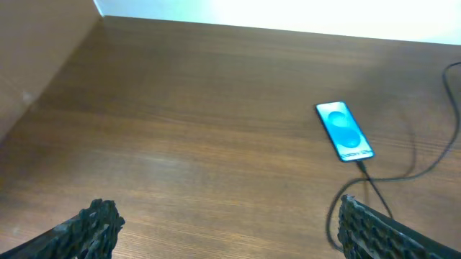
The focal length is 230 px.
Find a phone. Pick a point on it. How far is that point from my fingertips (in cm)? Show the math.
Where the fingertips would meet: at (228, 212), depth ~ 9.5 cm
Phone: at (348, 139), depth ~ 51.8 cm
Forward = object depth - fingertip depth = 51.8 - 9.5 = 42.3 cm
Right of the fingertips ~ 26.2 cm
Down from the fingertips ~ -1.3 cm
Straight-line distance = sqrt(forward**2 + right**2 + down**2) = sqrt(42.3**2 + 26.2**2 + (-1.3)**2) = 49.8 cm
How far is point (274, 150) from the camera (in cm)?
51.1
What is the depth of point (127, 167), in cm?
48.3
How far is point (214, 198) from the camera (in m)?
0.449
